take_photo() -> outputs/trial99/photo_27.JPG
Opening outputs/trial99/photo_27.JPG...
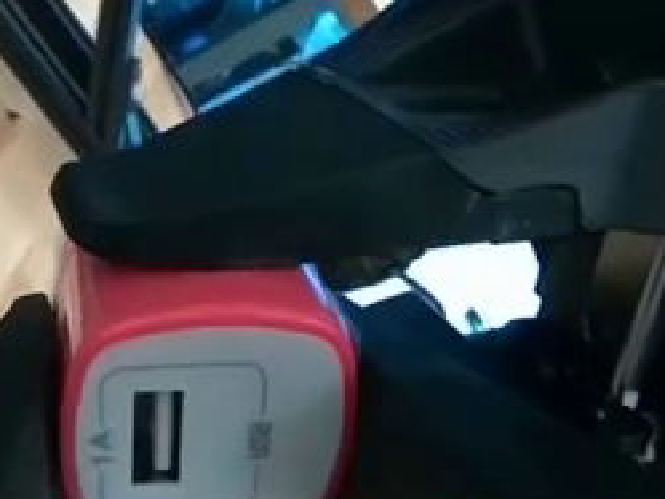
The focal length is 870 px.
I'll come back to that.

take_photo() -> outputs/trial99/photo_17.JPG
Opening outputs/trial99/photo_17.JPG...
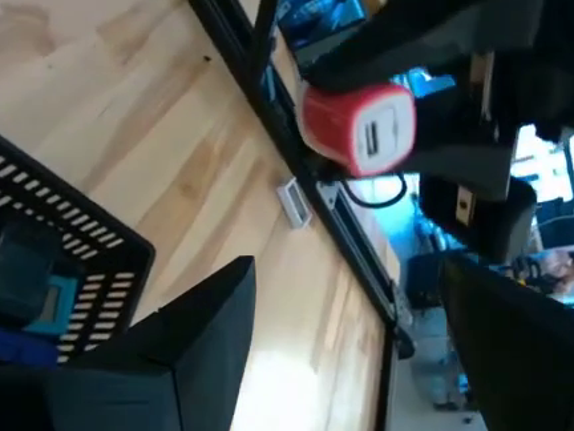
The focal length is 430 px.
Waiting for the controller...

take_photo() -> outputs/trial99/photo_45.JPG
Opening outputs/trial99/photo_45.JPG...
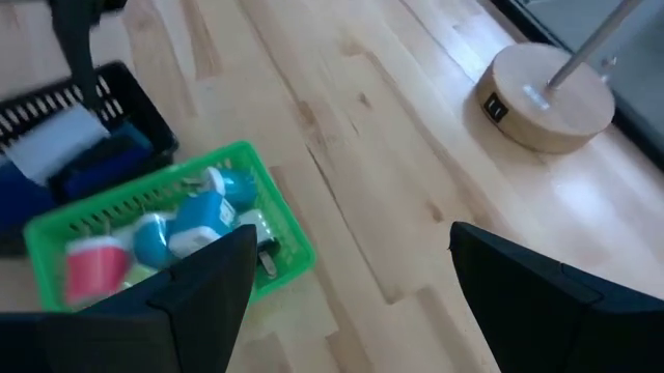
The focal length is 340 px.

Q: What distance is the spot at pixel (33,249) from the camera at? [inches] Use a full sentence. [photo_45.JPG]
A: In camera coordinates, the spot at pixel (33,249) has a depth of 8.3 inches.
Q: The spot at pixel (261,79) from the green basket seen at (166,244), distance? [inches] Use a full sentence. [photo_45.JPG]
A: The Euclidean distance from the spot at pixel (261,79) to the green basket seen at (166,244) measures 8.5 inches.
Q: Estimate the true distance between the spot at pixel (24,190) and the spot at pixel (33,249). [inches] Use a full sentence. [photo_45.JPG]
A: The distance from the spot at pixel (24,190) to the spot at pixel (33,249) is 2.5 inches.
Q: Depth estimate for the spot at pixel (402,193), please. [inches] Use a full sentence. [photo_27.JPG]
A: From where the picture was taken, the spot at pixel (402,193) is about 3.6 inches away.
